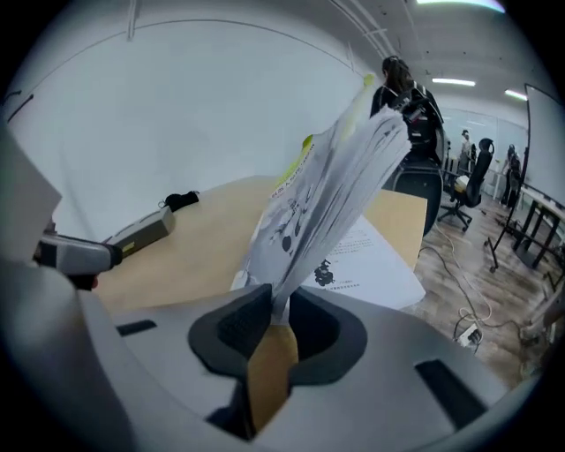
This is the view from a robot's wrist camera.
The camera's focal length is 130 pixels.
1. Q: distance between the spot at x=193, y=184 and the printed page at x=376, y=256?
0.969 m.
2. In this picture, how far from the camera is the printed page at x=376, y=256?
0.130 m.
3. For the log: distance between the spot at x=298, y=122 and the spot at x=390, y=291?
1.367 m.
